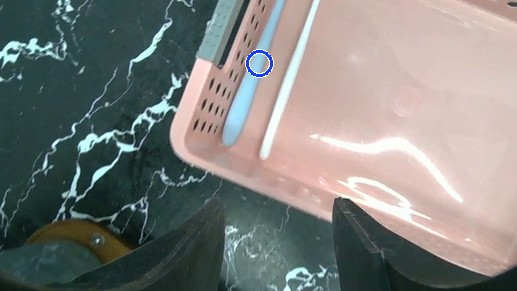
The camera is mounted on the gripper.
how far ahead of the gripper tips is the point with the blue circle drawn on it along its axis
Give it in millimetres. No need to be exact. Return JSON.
{"estimate_mm": 177}
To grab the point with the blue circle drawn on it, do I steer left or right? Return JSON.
{"estimate": "left"}
